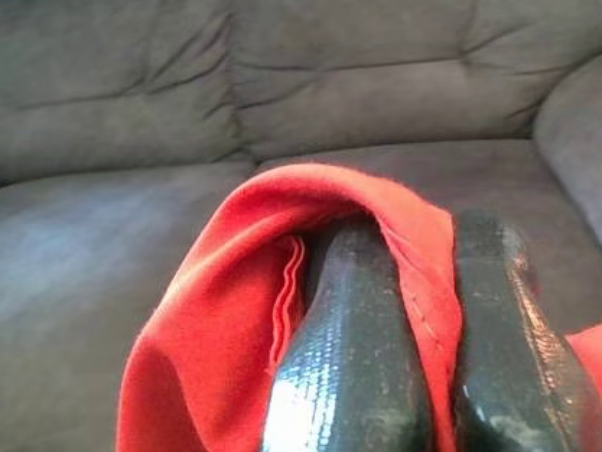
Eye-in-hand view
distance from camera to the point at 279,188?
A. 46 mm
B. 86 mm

B. 86 mm

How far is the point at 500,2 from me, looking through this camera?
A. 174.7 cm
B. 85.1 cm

B. 85.1 cm

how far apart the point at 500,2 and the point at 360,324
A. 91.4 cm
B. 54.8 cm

A. 91.4 cm

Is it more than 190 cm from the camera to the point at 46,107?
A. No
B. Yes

A. No

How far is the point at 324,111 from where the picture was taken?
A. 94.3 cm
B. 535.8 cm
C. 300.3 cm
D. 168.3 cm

A. 94.3 cm

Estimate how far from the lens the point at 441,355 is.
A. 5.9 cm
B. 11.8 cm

A. 5.9 cm

